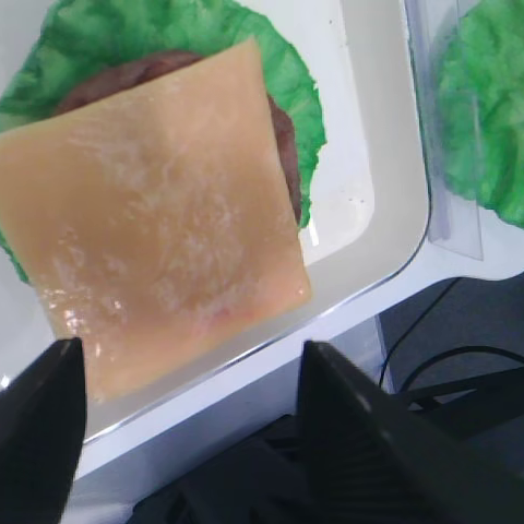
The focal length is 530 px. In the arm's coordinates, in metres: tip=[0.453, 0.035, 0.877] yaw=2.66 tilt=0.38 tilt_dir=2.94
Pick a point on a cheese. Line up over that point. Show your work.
Cheese: pixel (139, 204)
Going straight down, the gripper lands at: (140, 295)
Error right in the picture ≈ 0.001 m
Error up in the picture ≈ 0.028 m
Picture right, in the arm's axes = (cos(yaw), sin(yaw)) = (cos(2.66), sin(2.66)) = (-0.886, 0.463)
Picture up, in the arm's axes = (-sin(yaw), cos(yaw)) = (-0.463, -0.886)
Move = error right × picture right + error up × picture up = 0.001 × (-0.886, 0.463) + 0.028 × (-0.463, -0.886) = (-0.014, -0.024) m
New position = tip + move = (0.453, 0.035) + (-0.014, -0.024) = (0.439, 0.011) m
Length of the move = √((-0.014)² + (-0.024)²) = 0.028 m
Lined up before the move (within 0.02 m)? 0.028 ≥ 0.02, so no
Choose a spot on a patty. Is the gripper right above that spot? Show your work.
Patty: pixel (117, 79)
Going straight down, the gripper lands at: (140, 295)
Error right in the picture ≈ -0.002 m
Error up in the picture ≈ 0.062 m
Picture right, in the arm's axes = (cos(yaw), sin(yaw)) = (cos(2.66), sin(2.66)) = (-0.886, 0.463)
Picture up, in the arm's axes = (-sin(yaw), cos(yaw)) = (-0.463, -0.886)
Move = error right × picture right + error up × picture up = -0.002 × (-0.886, 0.463) + 0.062 × (-0.463, -0.886) = (-0.027, -0.056) m
New position = tip + move = (0.453, 0.035) + (-0.027, -0.056) = (0.426, -0.021) m
Length of the move = √((-0.027)² + (-0.056)²) = 0.062 m
Lined up (within 0.02 m)? 0.062 ≥ 0.02, so no
